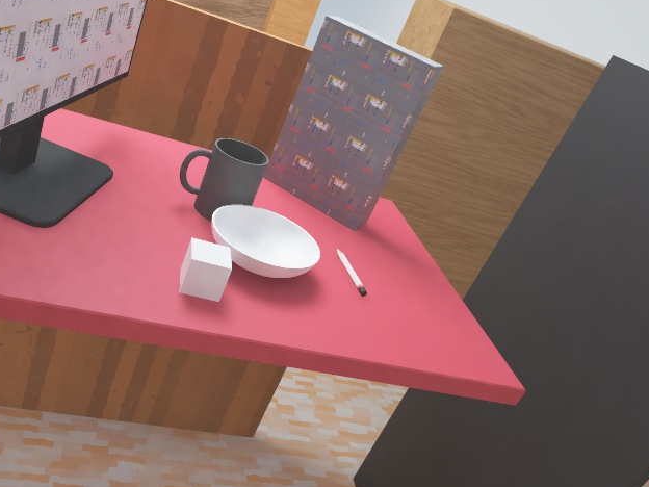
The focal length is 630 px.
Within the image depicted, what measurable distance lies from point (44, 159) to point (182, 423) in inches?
39.67

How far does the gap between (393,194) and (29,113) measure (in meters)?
1.371

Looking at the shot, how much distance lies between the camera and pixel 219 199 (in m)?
0.895

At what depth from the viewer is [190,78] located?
46.82 inches

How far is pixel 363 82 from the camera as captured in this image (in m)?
1.017

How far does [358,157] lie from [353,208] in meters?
0.088

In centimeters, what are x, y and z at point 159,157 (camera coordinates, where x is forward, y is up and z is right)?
(103.2, 14.4, -27.5)

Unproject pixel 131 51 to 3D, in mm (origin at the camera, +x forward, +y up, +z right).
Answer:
(1013, 316, -317)

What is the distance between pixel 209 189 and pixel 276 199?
19.7 centimetres

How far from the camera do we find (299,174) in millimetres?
1105

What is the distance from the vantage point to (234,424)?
1.705 metres

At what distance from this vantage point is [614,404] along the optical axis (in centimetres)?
108.8

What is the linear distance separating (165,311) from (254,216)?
0.266 metres

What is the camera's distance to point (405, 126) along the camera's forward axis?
1.008 meters

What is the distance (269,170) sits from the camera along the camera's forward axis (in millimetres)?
1127

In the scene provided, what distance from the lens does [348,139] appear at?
105.2cm

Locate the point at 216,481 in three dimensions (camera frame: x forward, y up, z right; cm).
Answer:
(157.1, -60.2, -27.2)
